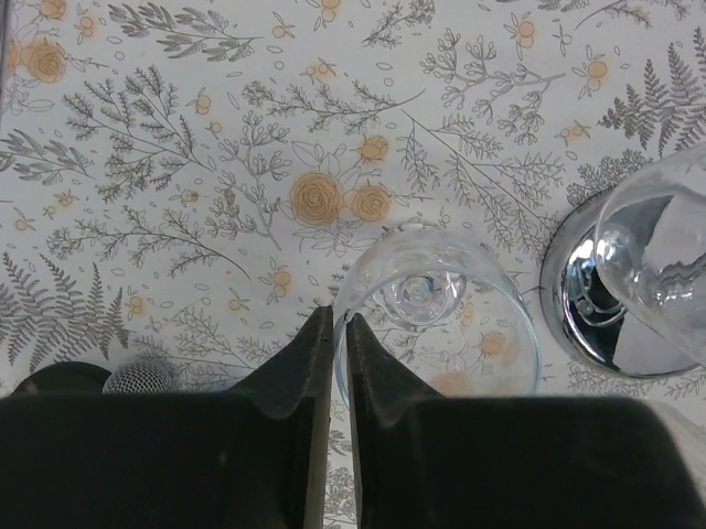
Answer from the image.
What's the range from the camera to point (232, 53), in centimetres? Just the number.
30.9
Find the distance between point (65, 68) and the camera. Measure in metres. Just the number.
0.314
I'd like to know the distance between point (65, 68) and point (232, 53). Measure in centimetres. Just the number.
12.5
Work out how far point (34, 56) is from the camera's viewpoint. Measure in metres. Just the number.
0.314
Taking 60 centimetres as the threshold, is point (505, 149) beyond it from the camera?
no
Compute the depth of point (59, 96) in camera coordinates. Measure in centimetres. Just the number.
31.7
